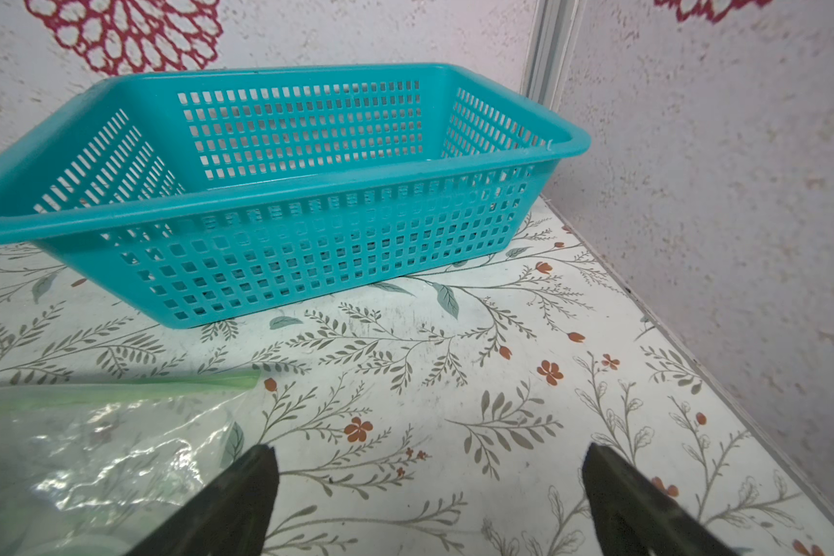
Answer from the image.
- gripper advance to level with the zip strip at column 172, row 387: 0.083 metres
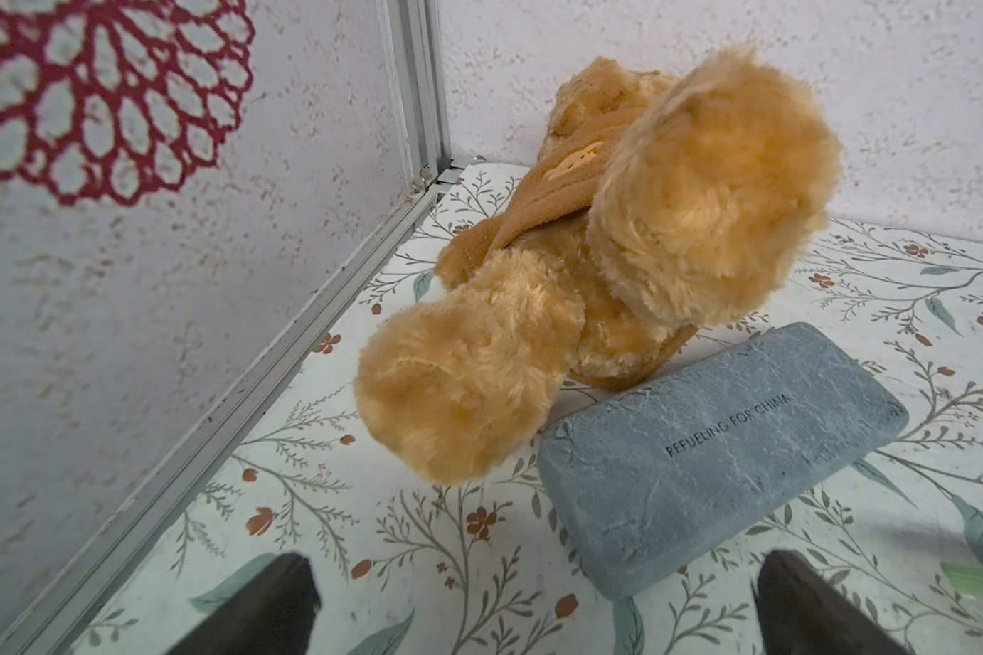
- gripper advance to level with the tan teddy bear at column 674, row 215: 0.051 metres
